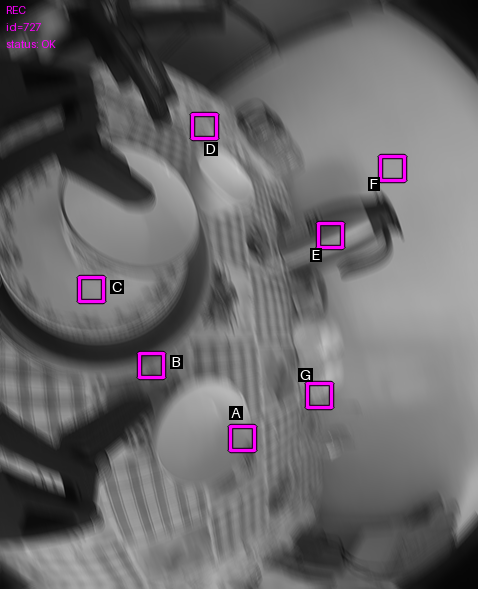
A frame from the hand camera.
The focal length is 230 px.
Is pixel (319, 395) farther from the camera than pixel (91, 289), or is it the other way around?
pixel (319, 395)
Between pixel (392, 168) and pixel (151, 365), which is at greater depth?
pixel (392, 168)
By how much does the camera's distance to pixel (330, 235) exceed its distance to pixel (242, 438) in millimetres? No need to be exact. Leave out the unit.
190
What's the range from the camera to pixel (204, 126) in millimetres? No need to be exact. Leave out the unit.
417
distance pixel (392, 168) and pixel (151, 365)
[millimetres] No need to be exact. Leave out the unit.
740
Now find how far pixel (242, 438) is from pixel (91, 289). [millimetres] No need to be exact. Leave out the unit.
212
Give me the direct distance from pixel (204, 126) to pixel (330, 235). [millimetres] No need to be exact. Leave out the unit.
377
